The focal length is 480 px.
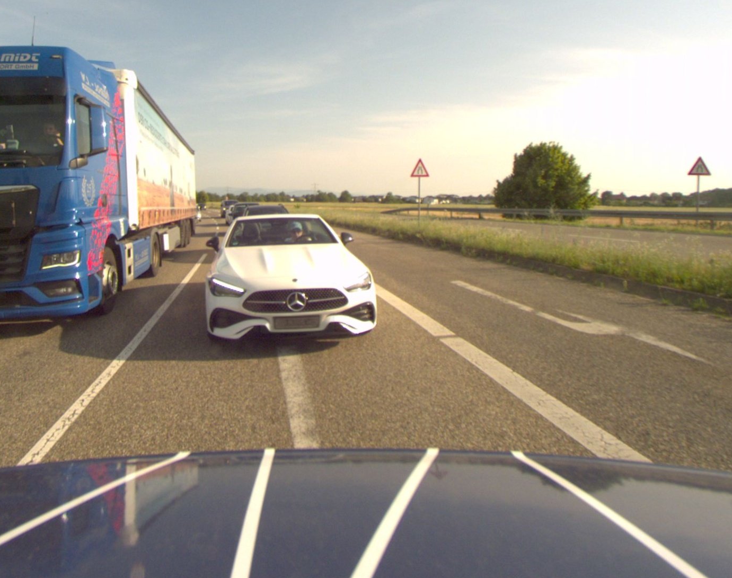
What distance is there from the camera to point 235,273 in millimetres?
5311

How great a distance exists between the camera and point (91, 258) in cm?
568

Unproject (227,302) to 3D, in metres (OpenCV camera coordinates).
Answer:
(-1.40, 0.14, 4.72)

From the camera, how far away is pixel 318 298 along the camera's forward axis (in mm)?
4808

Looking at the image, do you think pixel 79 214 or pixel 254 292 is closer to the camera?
pixel 254 292

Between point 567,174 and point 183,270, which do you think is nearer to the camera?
point 183,270

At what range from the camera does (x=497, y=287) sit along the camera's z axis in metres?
9.53

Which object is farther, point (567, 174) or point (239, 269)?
point (567, 174)

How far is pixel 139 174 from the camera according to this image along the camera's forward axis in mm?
8198

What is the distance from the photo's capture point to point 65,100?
16.4ft

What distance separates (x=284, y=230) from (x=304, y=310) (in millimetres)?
2039

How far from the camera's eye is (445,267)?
40.1 feet

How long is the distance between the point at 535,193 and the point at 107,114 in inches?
1245

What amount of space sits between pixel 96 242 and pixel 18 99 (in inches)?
79.8

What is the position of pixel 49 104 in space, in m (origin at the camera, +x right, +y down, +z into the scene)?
(-3.70, -2.12, 4.81)

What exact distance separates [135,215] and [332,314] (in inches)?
198

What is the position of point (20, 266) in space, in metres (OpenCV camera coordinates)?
(-3.96, -0.20, 4.94)

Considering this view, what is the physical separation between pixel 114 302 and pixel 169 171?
6.41m

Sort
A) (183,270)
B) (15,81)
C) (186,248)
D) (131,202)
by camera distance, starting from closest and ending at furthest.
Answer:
(15,81) → (131,202) → (183,270) → (186,248)

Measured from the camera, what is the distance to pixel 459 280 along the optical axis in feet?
33.8

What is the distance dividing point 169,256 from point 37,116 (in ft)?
34.1

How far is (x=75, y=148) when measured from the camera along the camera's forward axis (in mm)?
5229

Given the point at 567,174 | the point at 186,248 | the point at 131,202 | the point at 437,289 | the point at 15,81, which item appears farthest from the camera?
the point at 567,174
